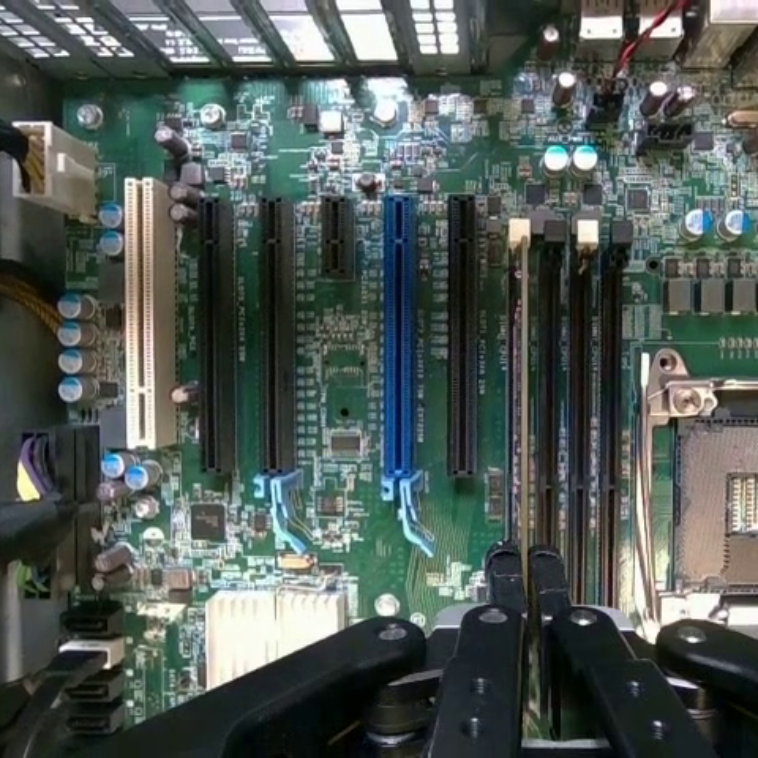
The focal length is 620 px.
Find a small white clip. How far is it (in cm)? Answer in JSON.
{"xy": [518, 232], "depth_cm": 18.8}
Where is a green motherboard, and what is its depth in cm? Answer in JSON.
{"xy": [346, 397], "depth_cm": 20.9}
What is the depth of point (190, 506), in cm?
21.1
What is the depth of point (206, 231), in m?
0.20
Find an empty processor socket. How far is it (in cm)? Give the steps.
Position in the image: (750, 502)
Endpoints: (749, 593), (752, 419)
Size in pixels = sqrt((752 - 749)^2 + (593 - 419)^2) = 174 px
Physical size ≈ 5.8 cm
Distance = focal length * physical size / size in pixels = 620 * 5.8 / 174 = 20.7 cm
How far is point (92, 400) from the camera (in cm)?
20.9
